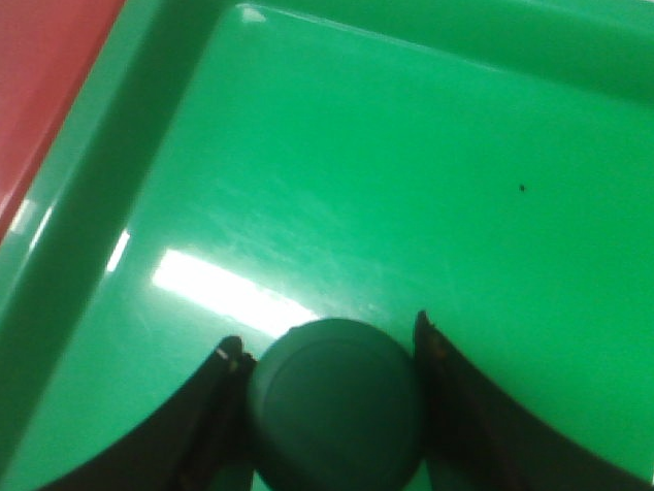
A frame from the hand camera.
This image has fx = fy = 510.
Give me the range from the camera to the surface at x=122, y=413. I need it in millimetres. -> The depth is 189 mm.
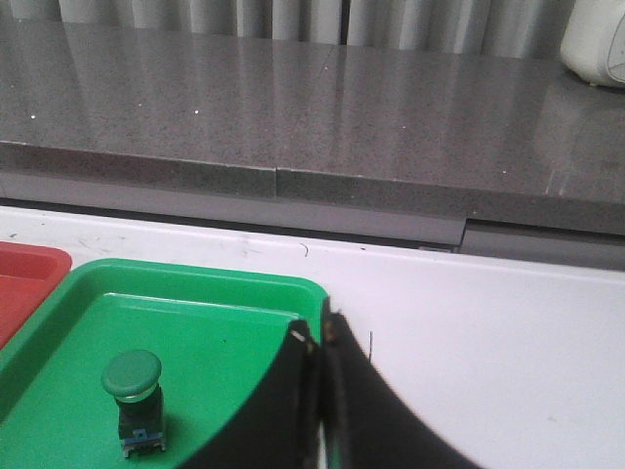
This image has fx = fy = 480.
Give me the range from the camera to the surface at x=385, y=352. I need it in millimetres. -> The depth is 450 mm.
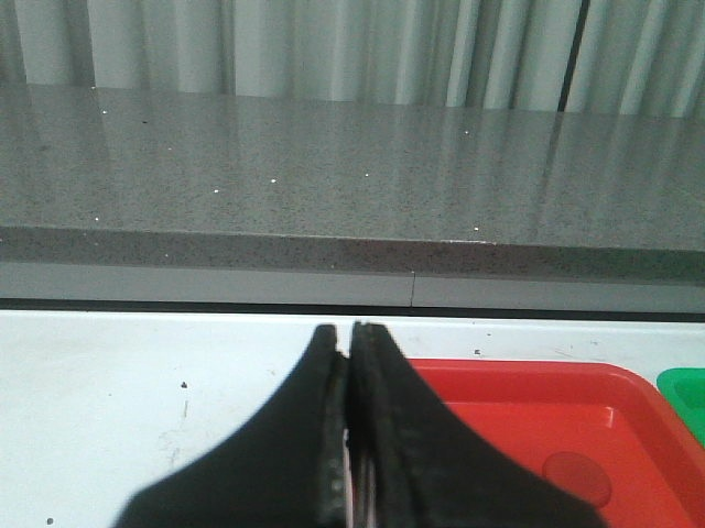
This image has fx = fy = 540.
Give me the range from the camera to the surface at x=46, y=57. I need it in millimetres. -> The depth is 1081 mm.
